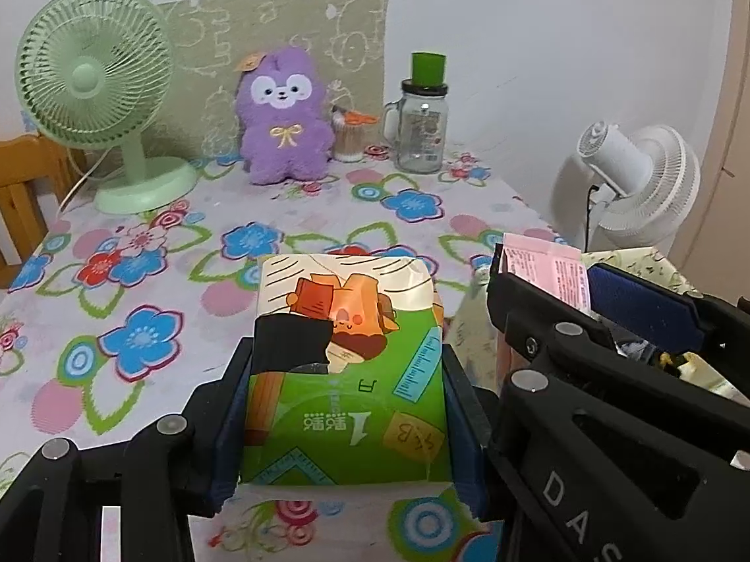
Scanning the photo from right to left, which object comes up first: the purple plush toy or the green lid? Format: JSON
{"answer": "the green lid"}
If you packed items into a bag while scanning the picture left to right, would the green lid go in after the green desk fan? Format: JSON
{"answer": "yes"}
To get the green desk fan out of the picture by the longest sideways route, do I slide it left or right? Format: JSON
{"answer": "right"}
